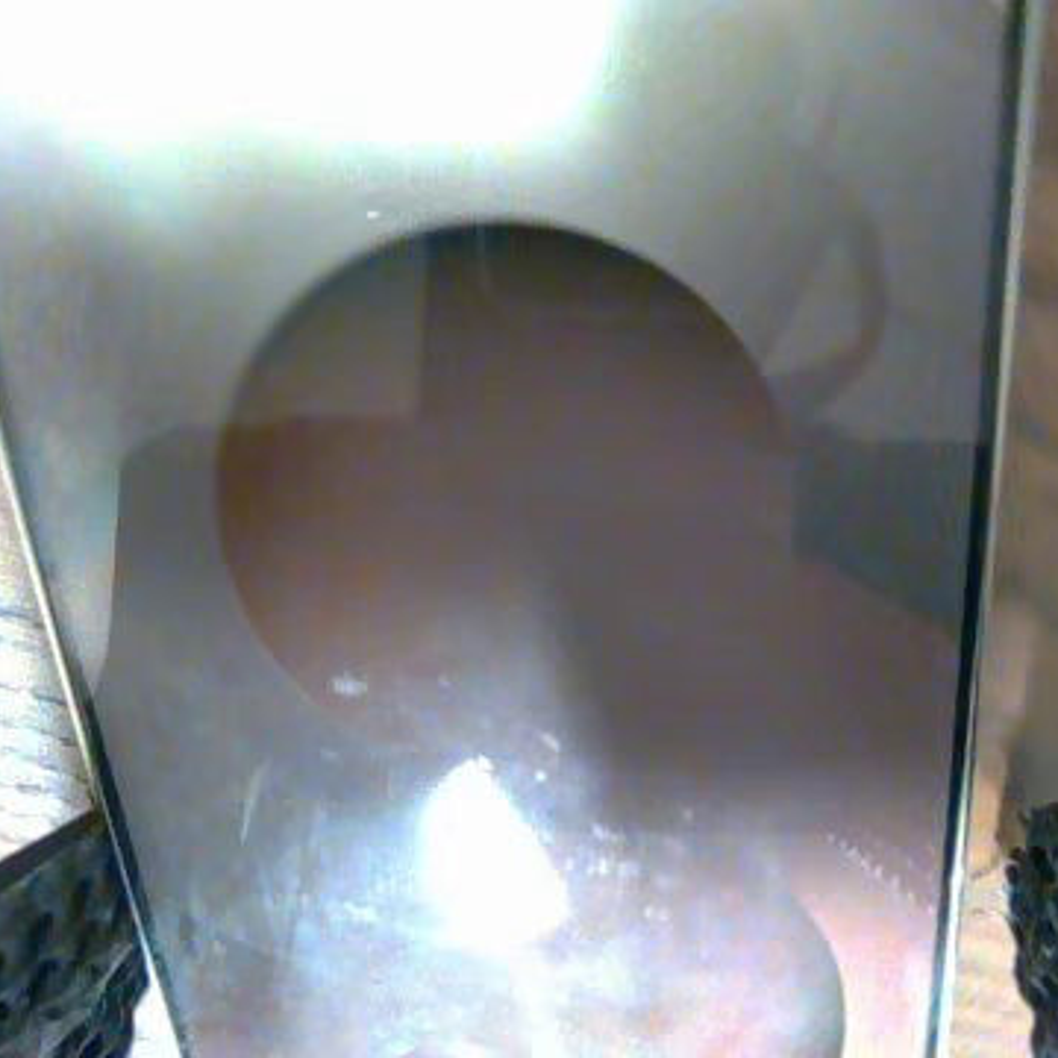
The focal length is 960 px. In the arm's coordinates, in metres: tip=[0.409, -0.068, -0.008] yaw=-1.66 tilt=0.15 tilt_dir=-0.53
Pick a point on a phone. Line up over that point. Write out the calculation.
Phone: pixel (486, 298)
Going straight down, the gripper lands at: (553, 868)
Error right in the image ~ -0.006 m
Error up in the image ~ 0.055 m
Image right, in the arm's axes = (cos(yaw), sin(yaw)) = (cos(-1.66), sin(-1.66)) = (-0.089, -0.996)
Image up, in the arm's axes = (-sin(yaw), cos(yaw)) = (0.996, -0.089)
Move = error right * image right + error up * image up = -0.006 * (-0.089, -0.996) + 0.055 * (0.996, -0.089) = (0.055, 0.001) m
Target = tip + move = (0.409, -0.068) + (0.055, 0.001) = (0.464, -0.067) m
Distance to move = sqrt(0.055**2 + 0.001**2) = 0.055 m
Lined up to begin with (within 0.02 m)? 0.055 >= 0.02, so no
